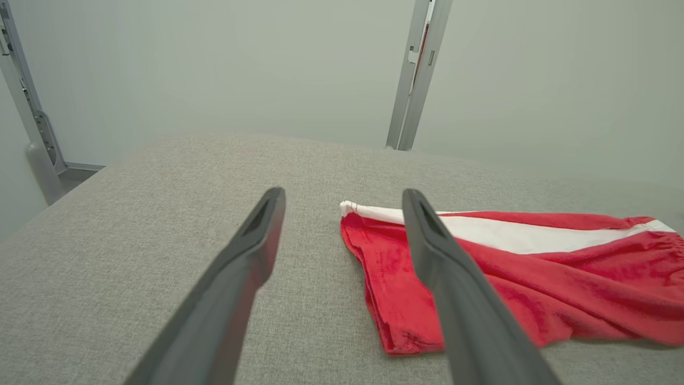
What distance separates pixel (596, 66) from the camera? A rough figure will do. 700mm
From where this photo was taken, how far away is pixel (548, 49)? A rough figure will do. 684mm
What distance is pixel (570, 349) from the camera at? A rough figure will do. 226mm
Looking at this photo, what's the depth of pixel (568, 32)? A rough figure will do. 663mm
